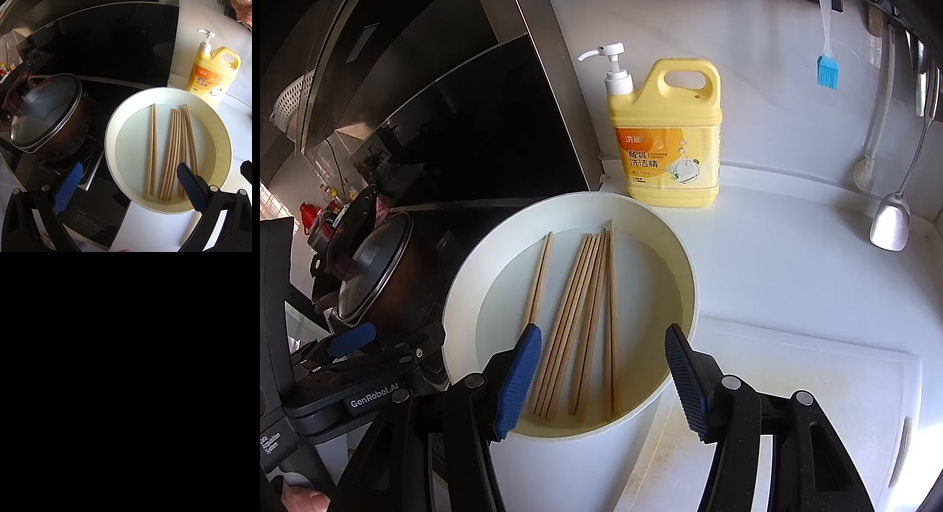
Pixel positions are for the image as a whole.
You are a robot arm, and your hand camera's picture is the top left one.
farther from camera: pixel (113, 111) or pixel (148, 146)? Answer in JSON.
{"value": "pixel (113, 111)"}
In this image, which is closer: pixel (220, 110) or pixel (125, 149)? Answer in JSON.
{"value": "pixel (125, 149)"}
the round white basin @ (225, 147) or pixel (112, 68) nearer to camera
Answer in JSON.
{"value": "round white basin @ (225, 147)"}
